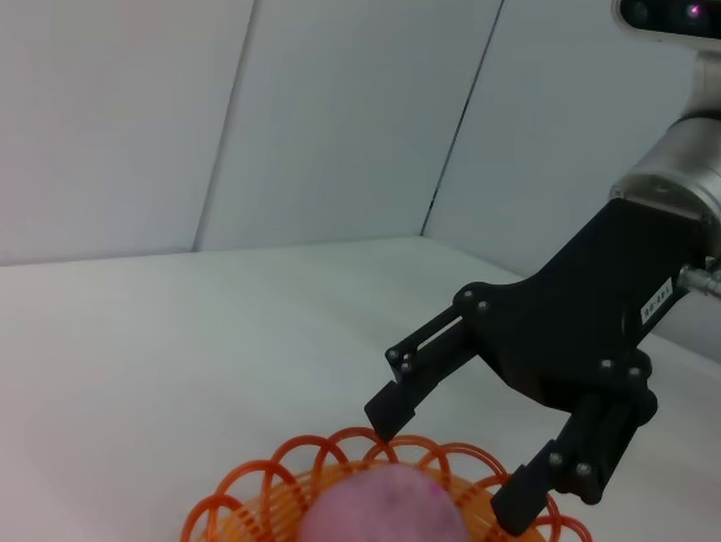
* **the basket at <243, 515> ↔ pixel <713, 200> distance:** 20.1 centimetres
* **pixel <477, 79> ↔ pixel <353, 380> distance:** 47.5 centimetres
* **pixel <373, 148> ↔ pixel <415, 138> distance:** 7.0 centimetres
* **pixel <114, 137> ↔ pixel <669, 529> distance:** 40.0 centimetres
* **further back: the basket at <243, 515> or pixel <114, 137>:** pixel <114, 137>
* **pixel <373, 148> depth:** 74.0 centimetres
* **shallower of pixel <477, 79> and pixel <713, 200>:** pixel <713, 200>
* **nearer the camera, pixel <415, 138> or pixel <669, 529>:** pixel <669, 529>
